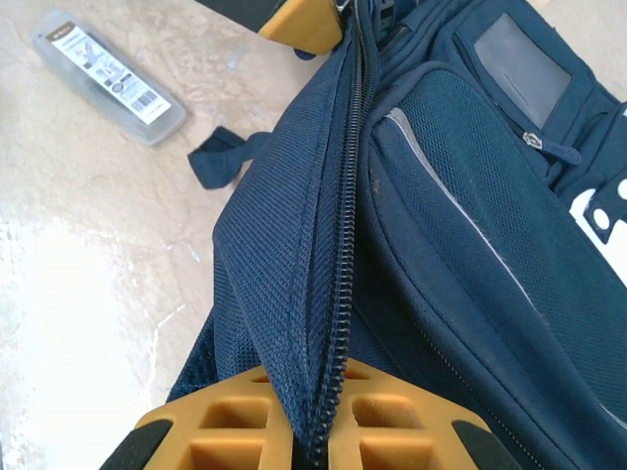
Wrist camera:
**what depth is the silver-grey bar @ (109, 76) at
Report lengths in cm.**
30.7

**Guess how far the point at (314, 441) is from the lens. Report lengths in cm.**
6.0

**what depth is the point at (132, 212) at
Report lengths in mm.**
290

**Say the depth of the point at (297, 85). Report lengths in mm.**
339

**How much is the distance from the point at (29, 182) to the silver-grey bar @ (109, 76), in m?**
0.102

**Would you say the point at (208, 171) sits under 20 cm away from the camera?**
no

